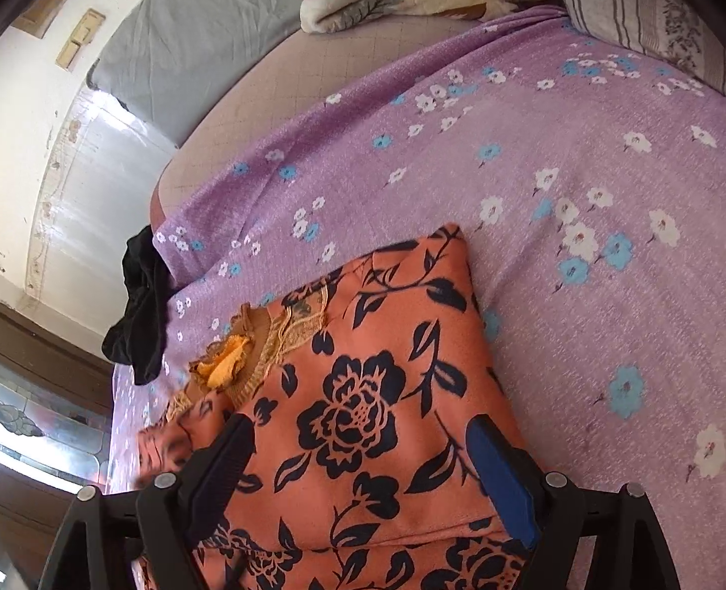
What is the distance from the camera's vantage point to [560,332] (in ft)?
0.432

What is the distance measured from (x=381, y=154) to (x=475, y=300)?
0.788ft

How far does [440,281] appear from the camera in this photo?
167mm

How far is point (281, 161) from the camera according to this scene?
409 mm

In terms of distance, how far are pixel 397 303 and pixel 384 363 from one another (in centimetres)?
3.8

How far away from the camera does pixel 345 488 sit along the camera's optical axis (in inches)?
5.30

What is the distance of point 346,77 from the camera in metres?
0.344

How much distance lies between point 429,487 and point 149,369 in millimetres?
575

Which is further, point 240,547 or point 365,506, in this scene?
point 240,547

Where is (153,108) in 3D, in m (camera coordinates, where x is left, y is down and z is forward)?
(0.411, -0.391, 0.428)

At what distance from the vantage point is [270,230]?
0.391 metres

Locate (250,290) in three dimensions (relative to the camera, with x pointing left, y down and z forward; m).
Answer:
(0.137, -0.007, 0.359)

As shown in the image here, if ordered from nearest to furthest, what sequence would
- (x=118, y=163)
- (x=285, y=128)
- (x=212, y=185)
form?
(x=285, y=128) < (x=212, y=185) < (x=118, y=163)

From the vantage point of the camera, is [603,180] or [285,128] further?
[285,128]

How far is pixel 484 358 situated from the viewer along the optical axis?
0.437 ft

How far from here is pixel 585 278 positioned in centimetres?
13.4

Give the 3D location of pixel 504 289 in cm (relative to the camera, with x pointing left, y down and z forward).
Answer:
(-8.1, -0.4, 16.3)

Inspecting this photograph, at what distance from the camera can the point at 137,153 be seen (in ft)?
4.431

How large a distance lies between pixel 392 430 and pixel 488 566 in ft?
0.272

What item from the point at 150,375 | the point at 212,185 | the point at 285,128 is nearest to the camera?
the point at 285,128

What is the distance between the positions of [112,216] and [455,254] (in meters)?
1.828

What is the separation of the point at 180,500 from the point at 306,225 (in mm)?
320

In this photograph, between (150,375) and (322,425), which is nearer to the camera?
(322,425)
